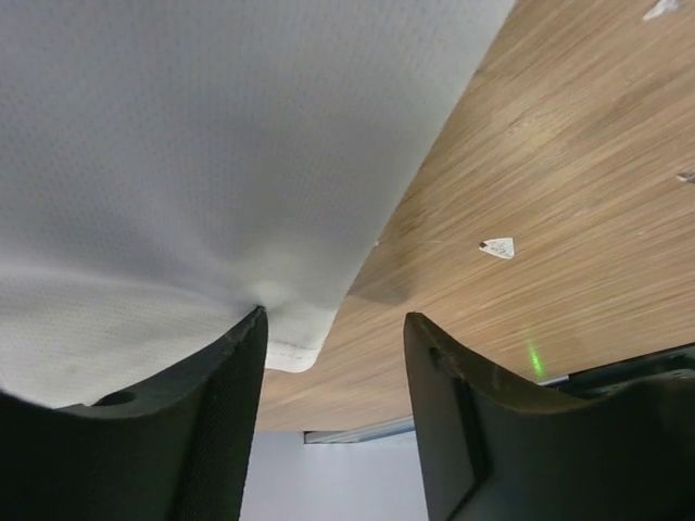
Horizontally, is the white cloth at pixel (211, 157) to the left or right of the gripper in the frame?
left
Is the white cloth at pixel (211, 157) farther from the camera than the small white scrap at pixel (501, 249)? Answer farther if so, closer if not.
closer
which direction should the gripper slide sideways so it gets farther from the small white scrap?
left
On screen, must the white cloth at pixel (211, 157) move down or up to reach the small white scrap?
down
